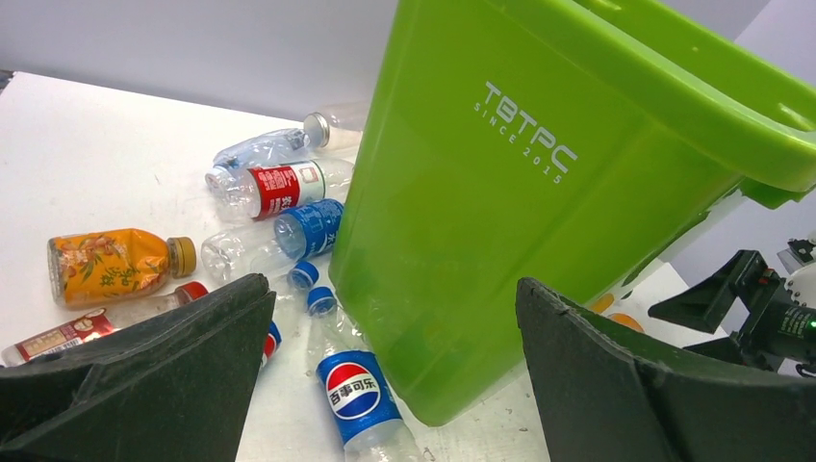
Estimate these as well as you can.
<question>Which way, right or left in the image, would the Pepsi bottle at x=375, y=433 be shoved if the slanting bottle at x=117, y=317 were pushed straight into it?
[A] right
[B] left</question>
<answer>A</answer>
<question>Which way, left or right, should the orange bottle at x=117, y=264 be pushed, as seen from the camera, to bring it to the middle of the picture?
[A] left
[B] right</question>
<answer>B</answer>
<question>To narrow the gap between the Pepsi bottle at x=375, y=433 and the orange bottle at x=117, y=264 by nudging only the orange bottle at x=117, y=264, which side of the orange bottle at x=117, y=264 do you touch, left or right, in the camera's view?
[A] right
[B] left</question>
<answer>B</answer>
